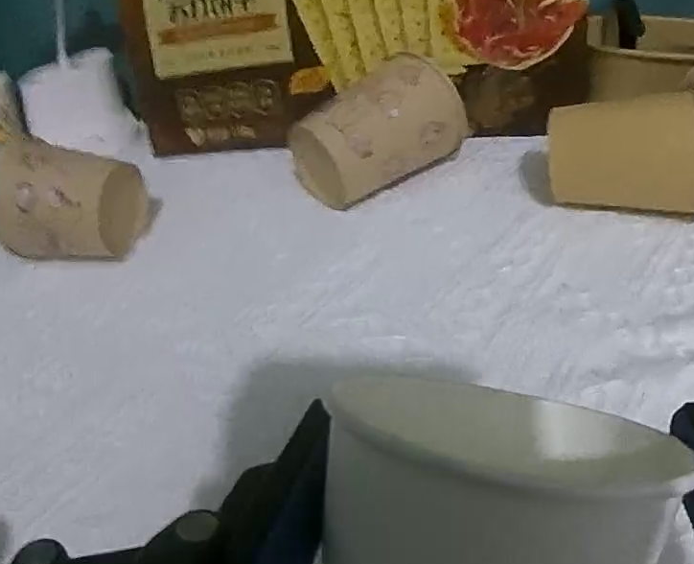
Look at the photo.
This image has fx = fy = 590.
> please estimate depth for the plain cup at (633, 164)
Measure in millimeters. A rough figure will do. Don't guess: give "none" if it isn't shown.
266 millimetres
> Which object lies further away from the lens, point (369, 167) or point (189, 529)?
point (369, 167)
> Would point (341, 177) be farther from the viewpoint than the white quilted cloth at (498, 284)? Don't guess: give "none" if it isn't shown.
yes
